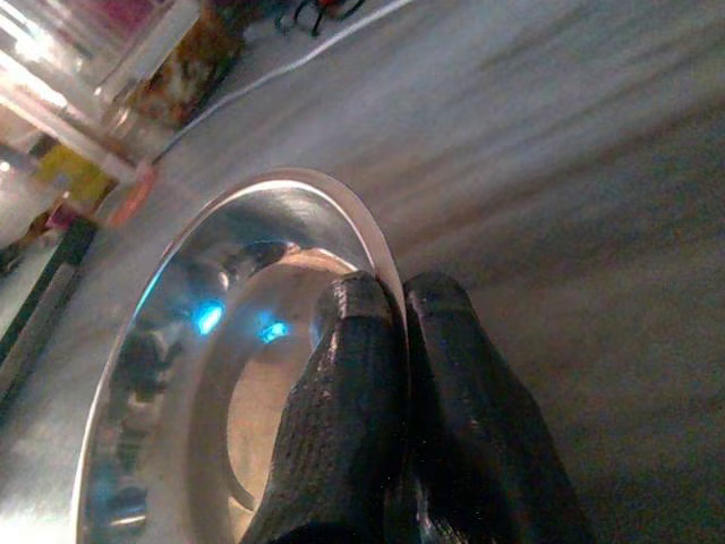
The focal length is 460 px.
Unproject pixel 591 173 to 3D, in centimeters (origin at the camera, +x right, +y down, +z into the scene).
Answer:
(5.5, -2.2, 10.8)

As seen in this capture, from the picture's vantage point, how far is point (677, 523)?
0.229 ft

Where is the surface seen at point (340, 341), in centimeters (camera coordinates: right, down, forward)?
(-0.3, 1.2, 7.2)

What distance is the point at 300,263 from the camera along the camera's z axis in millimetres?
172

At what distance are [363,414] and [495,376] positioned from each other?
0.021m

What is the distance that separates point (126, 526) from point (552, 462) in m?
0.157

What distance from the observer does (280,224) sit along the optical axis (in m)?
0.164

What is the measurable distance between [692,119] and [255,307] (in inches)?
6.04

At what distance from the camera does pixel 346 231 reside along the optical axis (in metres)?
0.135

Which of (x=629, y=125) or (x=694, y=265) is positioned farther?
(x=629, y=125)

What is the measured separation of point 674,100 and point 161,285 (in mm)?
178

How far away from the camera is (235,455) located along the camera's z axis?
16.9cm

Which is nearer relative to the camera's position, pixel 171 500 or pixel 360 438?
pixel 360 438

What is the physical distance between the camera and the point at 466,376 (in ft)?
0.216

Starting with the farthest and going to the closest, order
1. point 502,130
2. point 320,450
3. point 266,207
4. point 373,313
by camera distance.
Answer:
point 266,207, point 502,130, point 373,313, point 320,450

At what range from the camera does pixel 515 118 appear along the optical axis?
0.439ft

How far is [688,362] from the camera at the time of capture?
0.257 ft

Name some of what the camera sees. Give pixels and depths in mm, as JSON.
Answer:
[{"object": "steel bowl", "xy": [215, 339], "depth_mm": 191}]
